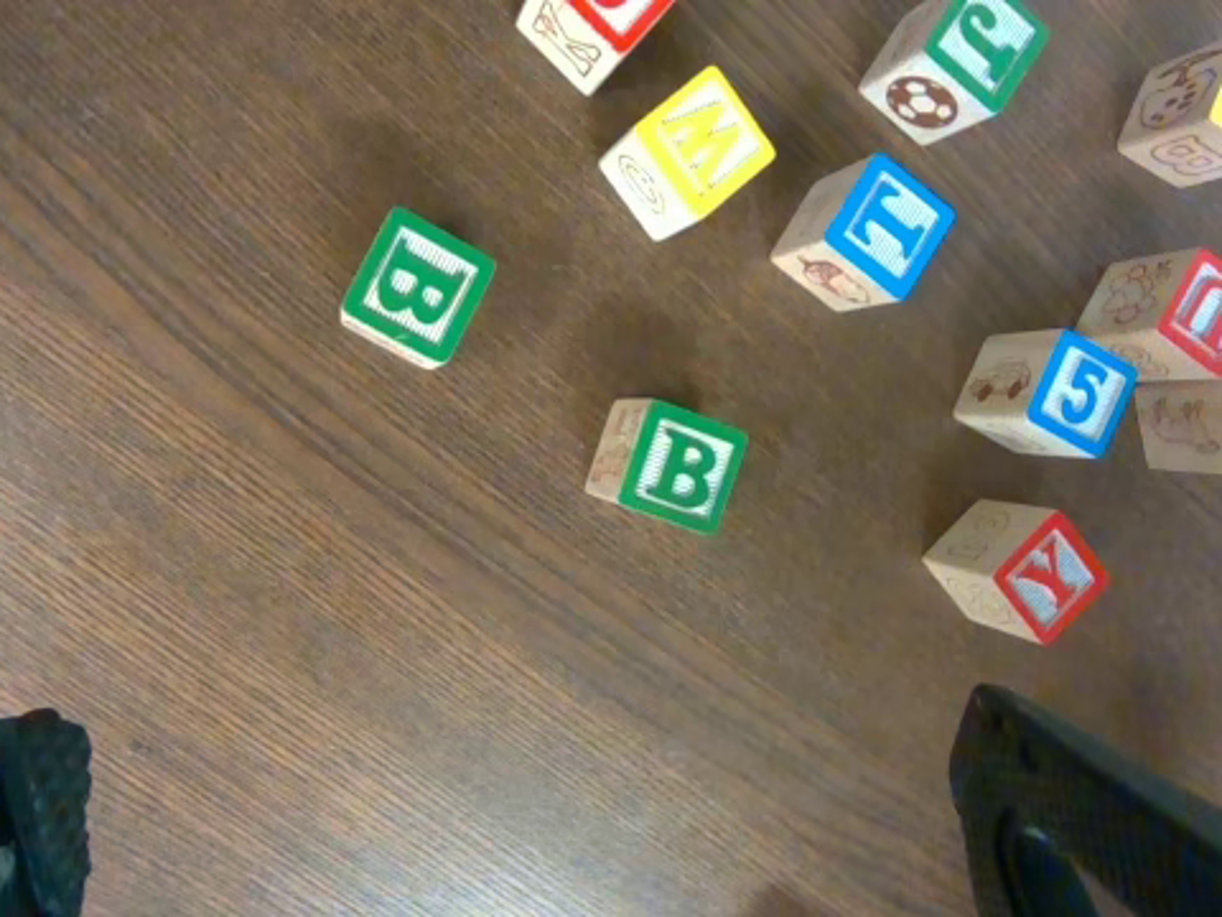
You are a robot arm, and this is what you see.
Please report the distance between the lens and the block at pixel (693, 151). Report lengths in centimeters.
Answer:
21.6
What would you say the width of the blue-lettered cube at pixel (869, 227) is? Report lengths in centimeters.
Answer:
4.0
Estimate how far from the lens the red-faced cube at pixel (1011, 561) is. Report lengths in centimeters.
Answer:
24.1
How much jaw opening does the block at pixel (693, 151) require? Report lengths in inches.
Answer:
1.5
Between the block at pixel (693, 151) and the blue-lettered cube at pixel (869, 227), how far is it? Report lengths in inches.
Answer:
2.1
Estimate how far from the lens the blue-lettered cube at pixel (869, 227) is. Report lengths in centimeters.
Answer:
22.5
